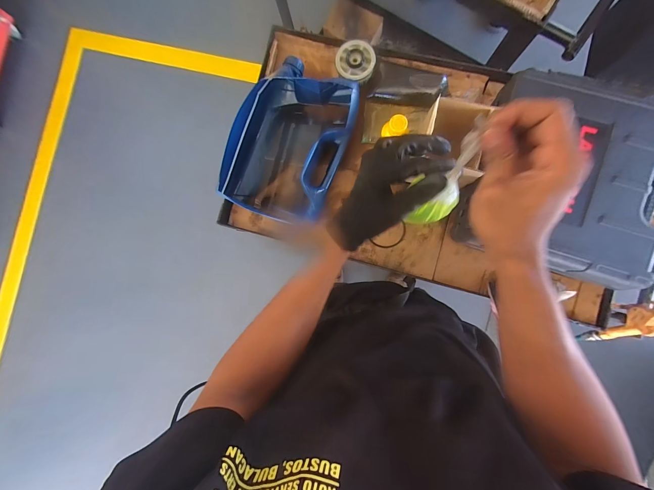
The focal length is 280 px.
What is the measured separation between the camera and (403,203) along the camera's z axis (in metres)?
0.341

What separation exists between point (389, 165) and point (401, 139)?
0.126 ft

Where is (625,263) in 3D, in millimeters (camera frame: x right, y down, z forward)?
(480, 30, 454)

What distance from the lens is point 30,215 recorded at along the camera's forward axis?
5.252 feet

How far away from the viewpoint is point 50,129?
1687 millimetres

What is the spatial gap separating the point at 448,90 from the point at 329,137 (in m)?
0.281

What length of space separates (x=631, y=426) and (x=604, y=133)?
1.983 m

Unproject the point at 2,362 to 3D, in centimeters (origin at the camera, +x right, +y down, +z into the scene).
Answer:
(-177.1, 64.1, 153.8)

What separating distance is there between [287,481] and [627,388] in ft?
7.241

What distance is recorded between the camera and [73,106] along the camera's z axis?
5.719ft

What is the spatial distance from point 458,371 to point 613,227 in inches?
15.01

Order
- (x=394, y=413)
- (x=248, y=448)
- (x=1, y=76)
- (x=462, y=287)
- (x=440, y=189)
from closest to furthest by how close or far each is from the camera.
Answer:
1. (x=248, y=448)
2. (x=394, y=413)
3. (x=440, y=189)
4. (x=462, y=287)
5. (x=1, y=76)

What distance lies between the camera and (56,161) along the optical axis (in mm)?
1684

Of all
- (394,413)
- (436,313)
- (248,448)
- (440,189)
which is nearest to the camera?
(248,448)

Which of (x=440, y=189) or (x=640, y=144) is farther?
(x=640, y=144)

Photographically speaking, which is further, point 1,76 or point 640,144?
point 1,76

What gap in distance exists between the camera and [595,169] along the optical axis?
46.0 cm

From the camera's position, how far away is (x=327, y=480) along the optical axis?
182 mm

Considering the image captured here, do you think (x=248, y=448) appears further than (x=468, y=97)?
No

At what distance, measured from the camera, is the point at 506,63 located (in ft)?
2.281

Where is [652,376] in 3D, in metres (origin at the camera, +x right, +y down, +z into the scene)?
(1.680, 0.677, 1.457)

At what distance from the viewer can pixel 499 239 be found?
25.8cm

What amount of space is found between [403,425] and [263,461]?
110 mm
